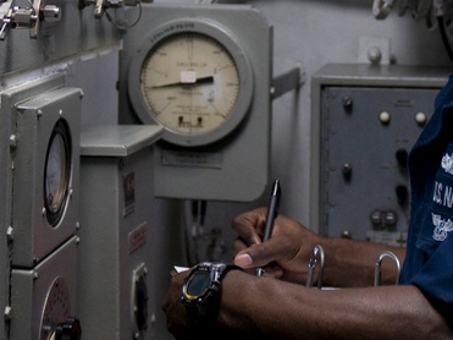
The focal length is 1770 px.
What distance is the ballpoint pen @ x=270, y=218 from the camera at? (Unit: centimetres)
That's 173.0 centimetres.
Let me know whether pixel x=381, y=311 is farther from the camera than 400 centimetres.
no
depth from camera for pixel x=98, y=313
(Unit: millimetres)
2221 millimetres from the camera.
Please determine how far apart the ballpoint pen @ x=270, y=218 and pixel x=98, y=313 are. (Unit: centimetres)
Looks like 55.0 centimetres.
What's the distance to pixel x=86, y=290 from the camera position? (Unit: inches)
It's roughly 87.6 inches from the lens.
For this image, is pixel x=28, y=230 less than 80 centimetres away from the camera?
no
